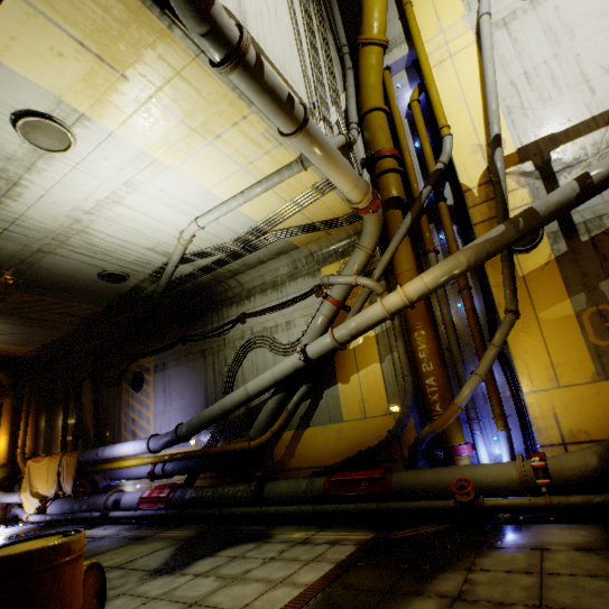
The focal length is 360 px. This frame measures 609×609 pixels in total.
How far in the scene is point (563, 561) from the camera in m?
3.78

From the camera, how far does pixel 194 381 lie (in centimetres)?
1287

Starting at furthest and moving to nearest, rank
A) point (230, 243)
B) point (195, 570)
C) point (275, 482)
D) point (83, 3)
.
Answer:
point (230, 243), point (275, 482), point (195, 570), point (83, 3)

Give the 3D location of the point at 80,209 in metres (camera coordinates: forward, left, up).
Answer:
(8.28, 4.90, 2.07)

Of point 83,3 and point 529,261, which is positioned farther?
point 529,261

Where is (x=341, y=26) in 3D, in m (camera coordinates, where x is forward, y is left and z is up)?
(11.64, -1.19, 8.63)

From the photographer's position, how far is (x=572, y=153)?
7712 mm

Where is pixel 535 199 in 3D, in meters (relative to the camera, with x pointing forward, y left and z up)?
(7.92, -5.18, 2.34)

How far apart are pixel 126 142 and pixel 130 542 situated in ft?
27.8

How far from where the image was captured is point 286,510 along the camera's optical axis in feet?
25.5

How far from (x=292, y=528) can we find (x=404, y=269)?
21.0ft

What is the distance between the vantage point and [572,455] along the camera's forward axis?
566 centimetres

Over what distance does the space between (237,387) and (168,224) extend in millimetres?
5419

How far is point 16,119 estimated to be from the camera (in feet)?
19.9

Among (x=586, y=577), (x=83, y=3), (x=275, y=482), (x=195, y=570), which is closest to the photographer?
(x=586, y=577)

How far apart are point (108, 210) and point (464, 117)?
8996 millimetres

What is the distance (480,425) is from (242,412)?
6.95 metres

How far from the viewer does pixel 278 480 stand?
8868 mm

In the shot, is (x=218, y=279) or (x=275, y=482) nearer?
(x=275, y=482)

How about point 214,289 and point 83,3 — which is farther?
point 214,289

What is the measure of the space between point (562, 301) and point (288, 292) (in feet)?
23.5

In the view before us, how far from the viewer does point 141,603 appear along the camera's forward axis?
452cm

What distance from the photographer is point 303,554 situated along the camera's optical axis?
5.41 meters
